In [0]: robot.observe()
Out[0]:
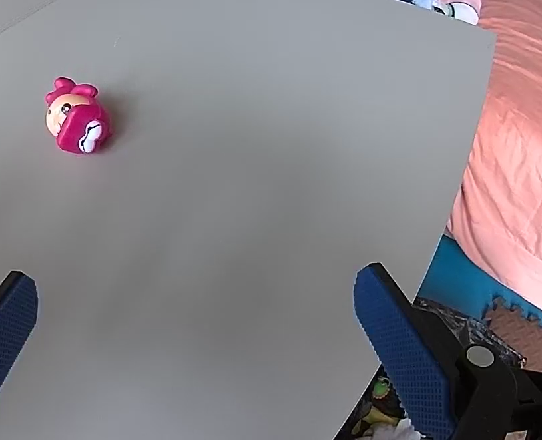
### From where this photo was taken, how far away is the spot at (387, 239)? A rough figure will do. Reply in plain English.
Its depth is about 8 inches.

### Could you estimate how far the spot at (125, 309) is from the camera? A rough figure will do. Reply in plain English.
7 inches from the camera.

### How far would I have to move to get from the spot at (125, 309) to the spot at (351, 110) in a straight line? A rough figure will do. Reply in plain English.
I'd say 7 inches.

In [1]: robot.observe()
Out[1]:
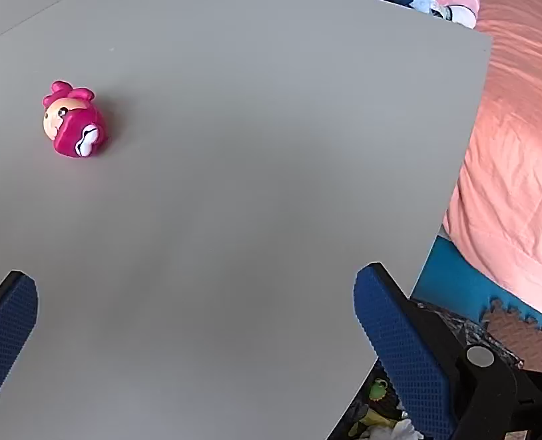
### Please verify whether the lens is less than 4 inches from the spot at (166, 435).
Nope.

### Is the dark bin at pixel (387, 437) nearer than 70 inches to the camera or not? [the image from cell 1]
Yep.

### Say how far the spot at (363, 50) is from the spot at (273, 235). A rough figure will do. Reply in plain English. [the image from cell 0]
approx 8 inches

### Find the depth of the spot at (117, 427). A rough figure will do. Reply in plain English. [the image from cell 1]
Roughly 6 inches.

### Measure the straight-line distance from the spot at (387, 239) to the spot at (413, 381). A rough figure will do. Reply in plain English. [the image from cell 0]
They're about 5 inches apart.

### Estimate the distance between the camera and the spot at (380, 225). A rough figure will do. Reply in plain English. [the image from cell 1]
I'd estimate 9 inches.

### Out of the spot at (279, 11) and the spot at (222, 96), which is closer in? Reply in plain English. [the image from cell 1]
The spot at (222, 96), by the look of it.

